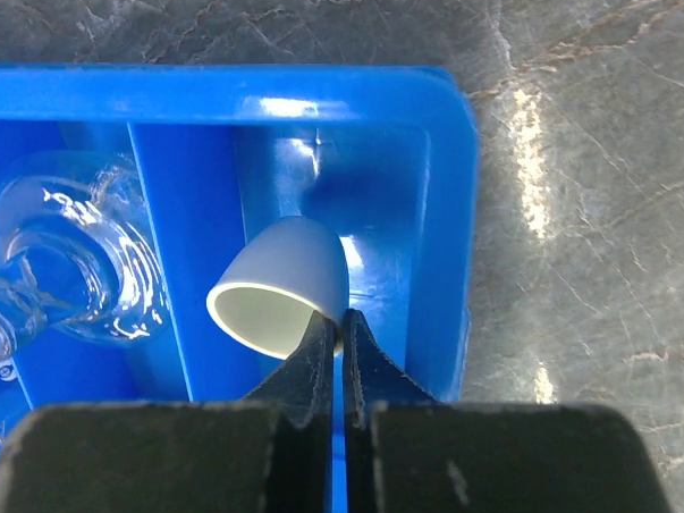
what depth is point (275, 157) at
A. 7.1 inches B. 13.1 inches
A. 7.1 inches
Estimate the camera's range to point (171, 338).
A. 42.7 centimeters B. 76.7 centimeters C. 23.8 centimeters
C. 23.8 centimeters
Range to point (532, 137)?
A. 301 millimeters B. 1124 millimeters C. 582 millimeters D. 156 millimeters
D. 156 millimeters
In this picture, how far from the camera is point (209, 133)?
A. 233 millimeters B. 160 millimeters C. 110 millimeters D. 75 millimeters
B. 160 millimeters
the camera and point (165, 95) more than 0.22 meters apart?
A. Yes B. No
B. No
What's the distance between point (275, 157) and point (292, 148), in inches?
0.3 inches
